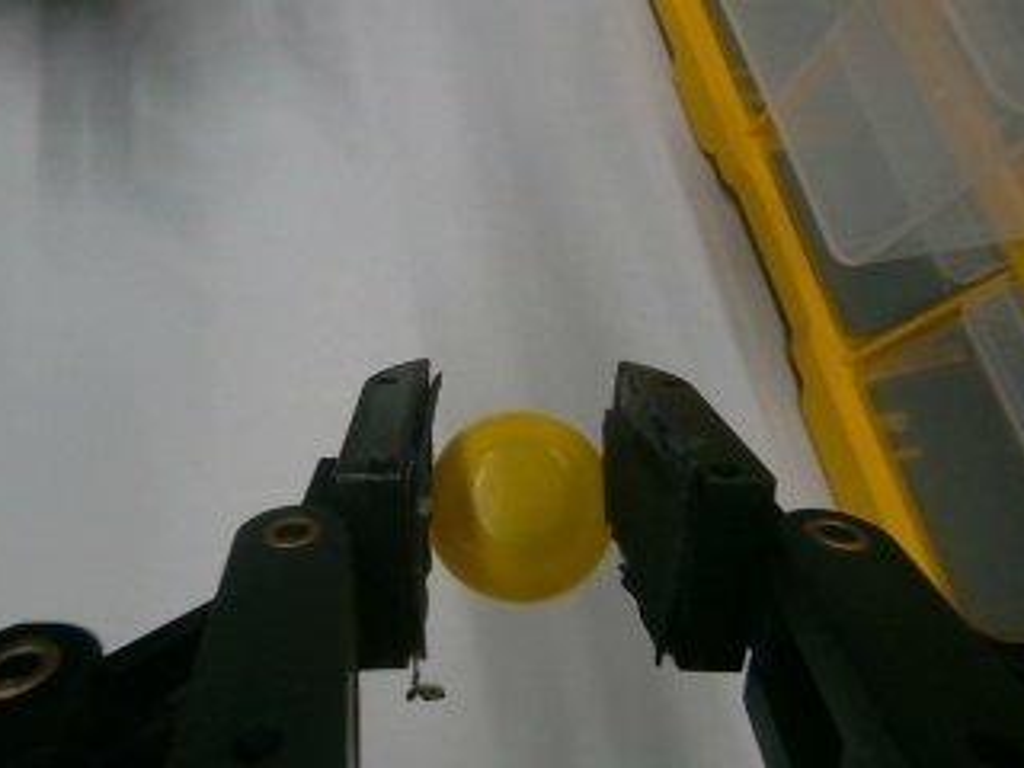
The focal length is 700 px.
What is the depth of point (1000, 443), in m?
0.238
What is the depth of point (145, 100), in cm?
31.8
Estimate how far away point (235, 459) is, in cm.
26.9
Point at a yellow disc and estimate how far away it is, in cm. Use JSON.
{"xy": [516, 491], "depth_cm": 8.4}
